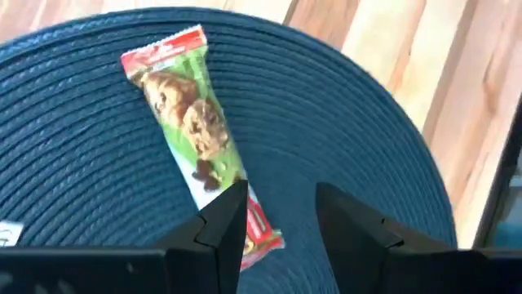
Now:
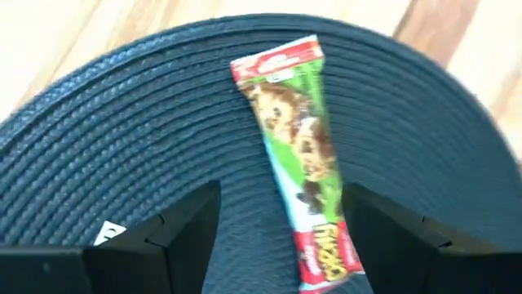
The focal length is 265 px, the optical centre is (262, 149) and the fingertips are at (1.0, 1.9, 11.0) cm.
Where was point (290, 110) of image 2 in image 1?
[175, 94]
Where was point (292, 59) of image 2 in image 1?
[178, 48]
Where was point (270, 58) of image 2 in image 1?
[157, 49]
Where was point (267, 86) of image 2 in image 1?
[153, 75]
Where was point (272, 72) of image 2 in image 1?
[159, 61]
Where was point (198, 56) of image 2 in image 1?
[86, 51]
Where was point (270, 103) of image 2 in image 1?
[156, 89]
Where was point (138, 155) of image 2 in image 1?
[31, 152]
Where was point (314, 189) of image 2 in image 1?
[209, 168]
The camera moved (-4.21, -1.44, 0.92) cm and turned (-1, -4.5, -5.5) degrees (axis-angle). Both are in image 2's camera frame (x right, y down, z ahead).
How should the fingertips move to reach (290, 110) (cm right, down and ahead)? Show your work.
Match in image 1: (175, 94)
Lens distortion: small
Without the rotation = (175, 94) rotated by (1, 4.5, 5.5) degrees = (203, 83)
Disparity in x = 203 - 290 = -87 px
Pixels from centre = 203 - 262 = -59 px
Depth = (focal length · move right - pixels from centre · move ahead) / disparity = (265 · (-4.21) - (-59) · 0.92) / (-87) = (-1115.65 - (-54.28)) / (-87) = -1061.37 / (-87) = 12.2 cm
Right of the camera = (x - centre x) · depth / focal length = (290 - 262) · 12.2 / 265 = 1.3 cm
Down from the camera = (y - centre y) · depth / focal length = (110 - 149) · 12.2 / 265 = -1.8 cm
From the fingertips = (right, down, depth) - fingertips = (1.3, -1.8, 12.2) - (1.0, 1.9, 11.0) = (0.3, -3.7, 1.2) cm
Between the fingers? no
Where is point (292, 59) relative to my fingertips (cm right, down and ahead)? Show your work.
Match in image 1: (178, 48)
Lens distortion: small
Without the rotation = (178, 48) rotated by (1, 4.5, 5.5) degrees = (210, 38)
Disparity in x = 210 - 292 = -82 px
Pixels from centre = 210 - 262 = -52 px
Depth = (focal length · move right - pixels from centre · move ahead) / disparity = (265 · (-4.21) - (-52) · 0.92) / (-82) = (-1115.65 - (-47.84)) / (-82) = -1067.81 / (-82) = 13.0 cm
Right of the camera = (x - centre x) · depth / focal length = (292 - 262) · 13.0 / 265 = 1.5 cm
Down from the camera = (y - centre y) · depth / focal length = (59 - 149) · 13.0 / 265 = -4.4 cm
From the fingertips = (right, down, depth) - fingertips = (1.5, -4.4, 13.0) - (1.0, 1.9, 11.0) = (0.5, -6.3, 2.0) cm
Between the fingers? no
